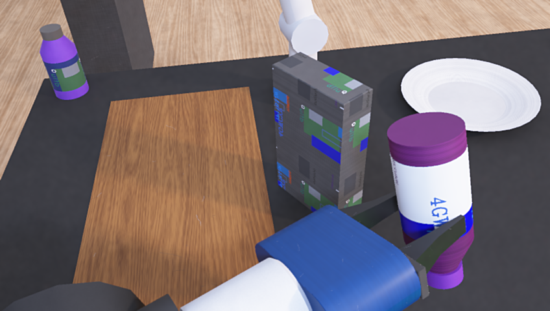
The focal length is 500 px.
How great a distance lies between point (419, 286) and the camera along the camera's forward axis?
0.960 feet

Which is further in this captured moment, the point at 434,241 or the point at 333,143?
the point at 333,143

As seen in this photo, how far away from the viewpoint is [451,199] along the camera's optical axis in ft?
1.067

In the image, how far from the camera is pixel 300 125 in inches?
20.27

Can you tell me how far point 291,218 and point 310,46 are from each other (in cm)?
24.3

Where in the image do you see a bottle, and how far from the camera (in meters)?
(62, 63), 0.743 meters

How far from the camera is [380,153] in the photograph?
2.140 ft

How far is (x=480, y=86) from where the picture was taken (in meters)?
0.755

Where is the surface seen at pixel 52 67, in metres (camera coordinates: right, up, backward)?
(-0.331, 0.131, -0.744)

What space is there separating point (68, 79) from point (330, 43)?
156.9 centimetres

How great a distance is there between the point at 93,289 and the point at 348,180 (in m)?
0.300

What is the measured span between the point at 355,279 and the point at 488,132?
47.3 centimetres

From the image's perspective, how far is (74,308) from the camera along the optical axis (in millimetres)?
267

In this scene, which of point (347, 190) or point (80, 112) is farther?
point (80, 112)

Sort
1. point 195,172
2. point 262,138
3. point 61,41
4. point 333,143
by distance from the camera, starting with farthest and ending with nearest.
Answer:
1. point 61,41
2. point 262,138
3. point 195,172
4. point 333,143

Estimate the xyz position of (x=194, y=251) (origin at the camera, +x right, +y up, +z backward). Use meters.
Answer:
(-0.087, -0.103, -0.539)

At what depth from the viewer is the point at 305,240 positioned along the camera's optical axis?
325 millimetres

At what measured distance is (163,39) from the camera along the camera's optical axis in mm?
2272

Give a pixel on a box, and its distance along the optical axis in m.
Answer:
(320,132), 0.493 m

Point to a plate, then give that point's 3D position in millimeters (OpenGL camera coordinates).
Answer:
[472, 93], at (293, 92, -742)
